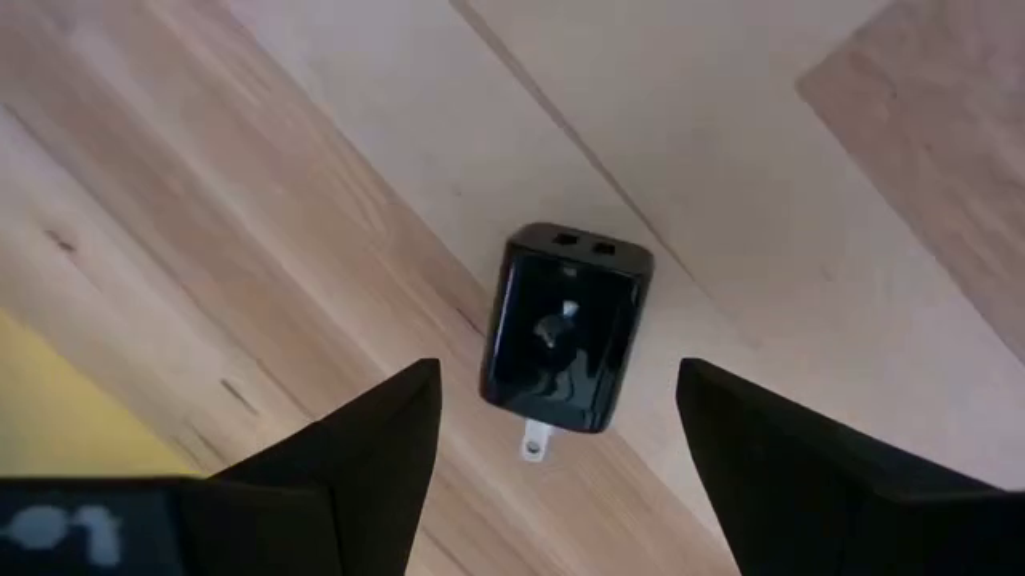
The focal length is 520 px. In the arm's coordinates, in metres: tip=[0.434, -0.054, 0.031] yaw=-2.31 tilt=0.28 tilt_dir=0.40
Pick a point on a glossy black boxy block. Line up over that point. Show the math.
Glossy black boxy block: at (574, 279)
Going straight down, the gripper lands at: (565, 380)
Offset right in the image ≈ 0.002 m
Offset up in the image ≈ 0.022 m
Image right, in the arm's axes = (cos(yaw), sin(yaw)) = (cos(-2.31), sin(-2.31)) = (-0.674, -0.739)
Image up, in the arm's axes = (-sin(yaw), cos(yaw)) = (0.739, -0.674)
Move = offset right · image right + offset up · image up = 0.002 · (-0.674, -0.739) + 0.022 · (0.739, -0.674) = (0.015, -0.016) m
Target = tip + move = (0.434, -0.054) + (0.015, -0.016) = (0.449, -0.070) m
Length of the move = √(0.015² + (-0.016)²) = 0.022 m
Lined up before moving (within 0.02 m)? 0.022 ≥ 0.02, so no
